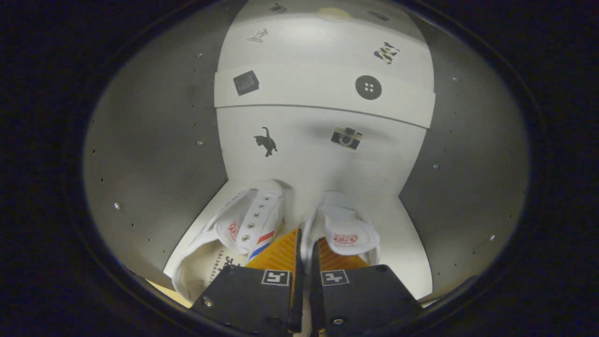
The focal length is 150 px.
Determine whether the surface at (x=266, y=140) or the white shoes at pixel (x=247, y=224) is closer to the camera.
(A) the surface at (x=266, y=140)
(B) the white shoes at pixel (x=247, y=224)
(B) the white shoes at pixel (x=247, y=224)

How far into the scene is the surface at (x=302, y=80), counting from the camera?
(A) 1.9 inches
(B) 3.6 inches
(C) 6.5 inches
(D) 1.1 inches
(C) 6.5 inches

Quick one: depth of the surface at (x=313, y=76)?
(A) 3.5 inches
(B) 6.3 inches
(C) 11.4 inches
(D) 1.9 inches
(B) 6.3 inches

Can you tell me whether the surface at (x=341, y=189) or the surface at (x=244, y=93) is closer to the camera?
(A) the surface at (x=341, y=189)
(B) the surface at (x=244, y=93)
(B) the surface at (x=244, y=93)

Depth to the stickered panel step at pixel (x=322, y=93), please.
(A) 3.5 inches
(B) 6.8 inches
(B) 6.8 inches

